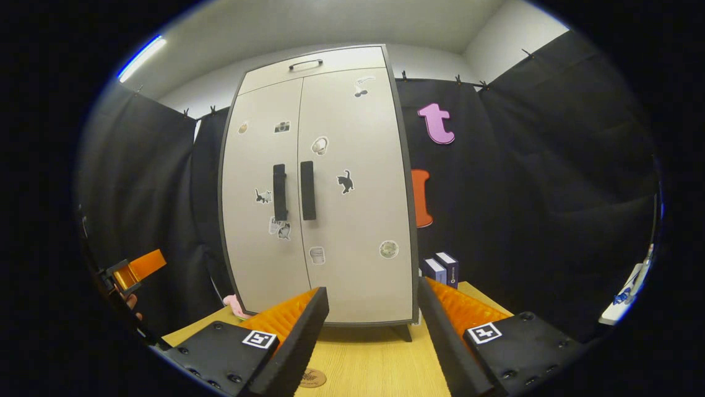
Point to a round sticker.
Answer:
(311, 378)

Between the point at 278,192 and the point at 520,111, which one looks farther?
the point at 520,111

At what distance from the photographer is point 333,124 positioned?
447 mm

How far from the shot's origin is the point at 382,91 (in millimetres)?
446

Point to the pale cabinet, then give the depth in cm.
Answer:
[353, 222], 42.5 cm

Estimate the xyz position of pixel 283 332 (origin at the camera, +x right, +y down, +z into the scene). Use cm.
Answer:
(-4.0, 8.2, 8.0)

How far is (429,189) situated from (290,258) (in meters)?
0.74

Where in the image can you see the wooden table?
[372, 363]

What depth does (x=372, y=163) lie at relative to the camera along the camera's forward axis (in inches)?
16.92

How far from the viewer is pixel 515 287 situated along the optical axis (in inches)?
27.96

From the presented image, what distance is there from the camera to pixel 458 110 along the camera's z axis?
0.92m

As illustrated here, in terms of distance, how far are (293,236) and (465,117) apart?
1090 mm

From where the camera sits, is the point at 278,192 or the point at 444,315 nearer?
the point at 444,315

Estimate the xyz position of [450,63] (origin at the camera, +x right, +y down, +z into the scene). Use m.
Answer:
(0.886, -1.460, 1.284)

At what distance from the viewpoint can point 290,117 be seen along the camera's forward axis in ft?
1.56

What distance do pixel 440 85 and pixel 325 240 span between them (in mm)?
1187

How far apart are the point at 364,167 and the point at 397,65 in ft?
4.75

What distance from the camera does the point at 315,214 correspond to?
405mm

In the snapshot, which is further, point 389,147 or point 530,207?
point 530,207

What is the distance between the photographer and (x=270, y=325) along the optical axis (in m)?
0.09
